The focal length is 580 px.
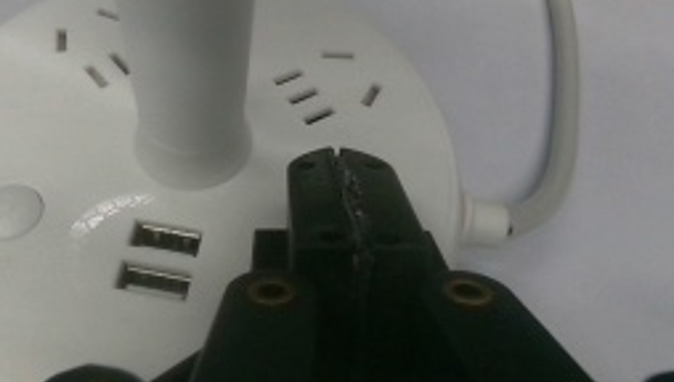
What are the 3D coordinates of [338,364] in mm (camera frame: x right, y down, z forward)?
(0, 23, 79)

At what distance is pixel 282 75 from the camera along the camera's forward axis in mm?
133

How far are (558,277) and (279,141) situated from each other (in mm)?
82

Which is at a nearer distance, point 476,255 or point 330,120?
point 330,120

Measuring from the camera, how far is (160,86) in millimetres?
93

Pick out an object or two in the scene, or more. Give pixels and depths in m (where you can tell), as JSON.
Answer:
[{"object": "round white button", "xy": [9, 213], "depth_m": 0.105}, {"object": "white cable", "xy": [563, 78]}, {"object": "white stem", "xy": [181, 14], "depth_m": 0.080}]

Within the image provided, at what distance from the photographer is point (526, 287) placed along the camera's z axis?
151 mm

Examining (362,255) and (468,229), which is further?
(468,229)

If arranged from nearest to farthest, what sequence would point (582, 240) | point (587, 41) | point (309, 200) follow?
1. point (309, 200)
2. point (582, 240)
3. point (587, 41)

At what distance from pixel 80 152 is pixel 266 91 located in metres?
0.043

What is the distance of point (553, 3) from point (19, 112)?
175 mm

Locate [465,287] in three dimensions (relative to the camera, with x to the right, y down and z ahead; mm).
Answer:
(16, 12, 77)

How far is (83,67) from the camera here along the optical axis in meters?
0.124

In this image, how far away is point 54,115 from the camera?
117 millimetres

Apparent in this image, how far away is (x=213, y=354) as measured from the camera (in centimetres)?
6.1

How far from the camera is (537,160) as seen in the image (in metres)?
0.173

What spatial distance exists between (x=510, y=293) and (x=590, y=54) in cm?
15.2

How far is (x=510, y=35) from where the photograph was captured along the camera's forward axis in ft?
0.654
